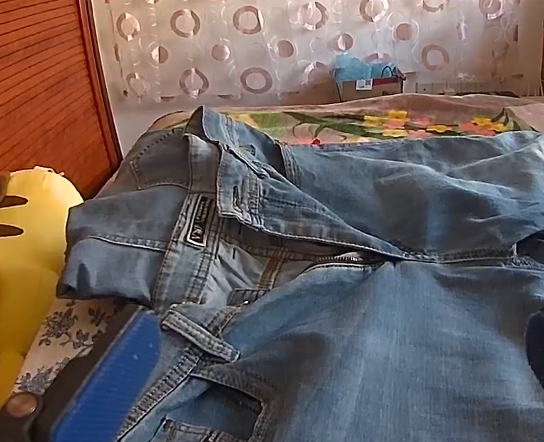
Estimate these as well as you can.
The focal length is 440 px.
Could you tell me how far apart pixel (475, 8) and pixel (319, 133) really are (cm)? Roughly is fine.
approximately 128 cm

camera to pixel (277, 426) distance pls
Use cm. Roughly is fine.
approximately 23 cm

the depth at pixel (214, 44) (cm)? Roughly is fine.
approximately 210 cm

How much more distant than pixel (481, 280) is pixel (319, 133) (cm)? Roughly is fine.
approximately 103 cm

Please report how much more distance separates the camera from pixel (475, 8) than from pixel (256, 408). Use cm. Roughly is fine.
approximately 160 cm

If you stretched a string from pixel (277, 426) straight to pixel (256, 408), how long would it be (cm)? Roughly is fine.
approximately 4 cm

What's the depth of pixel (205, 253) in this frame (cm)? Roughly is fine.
approximately 37 cm

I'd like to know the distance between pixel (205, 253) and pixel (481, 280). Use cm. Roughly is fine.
approximately 23 cm

